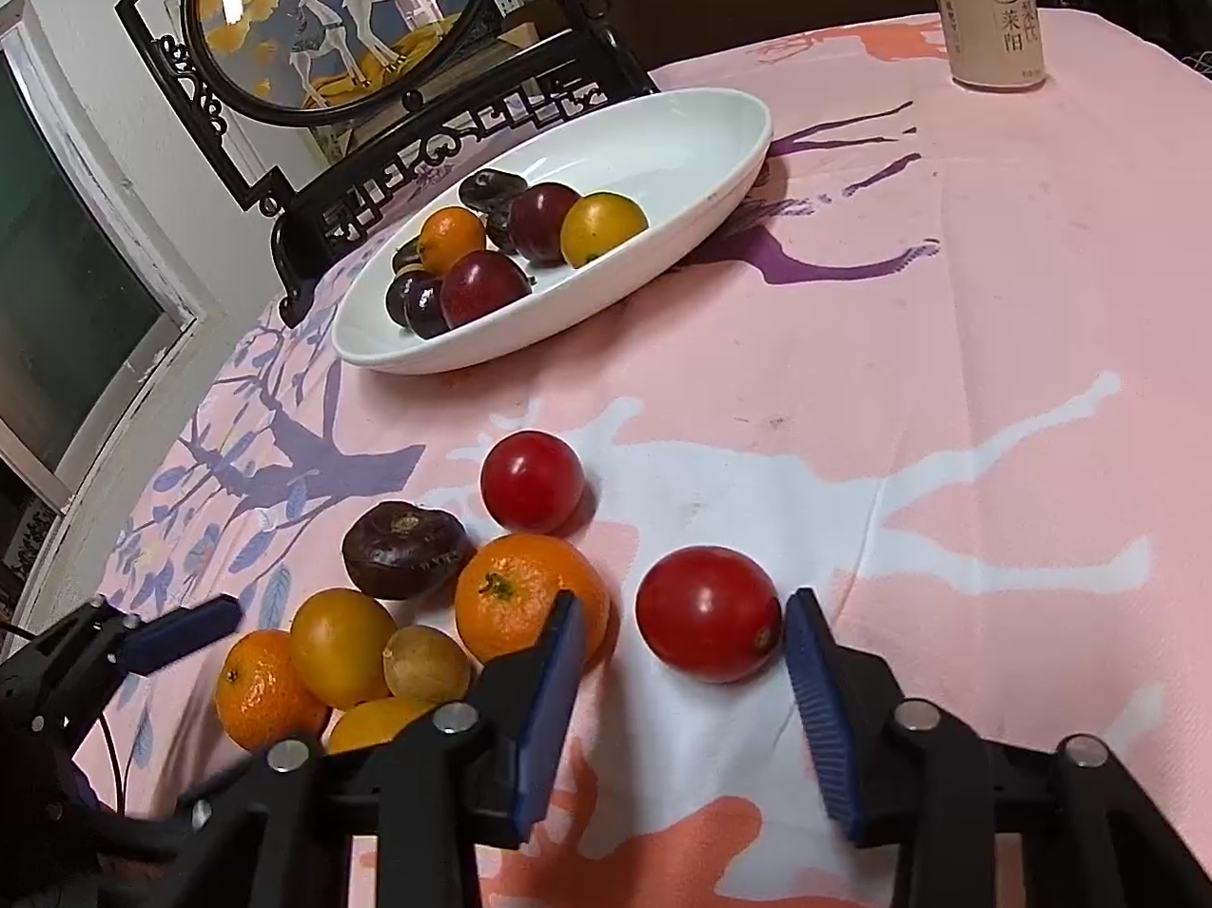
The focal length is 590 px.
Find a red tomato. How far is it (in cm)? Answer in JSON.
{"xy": [709, 613], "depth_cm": 11.3}
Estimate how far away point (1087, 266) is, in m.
0.16
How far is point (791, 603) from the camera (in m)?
0.11
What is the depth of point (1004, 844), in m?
0.08
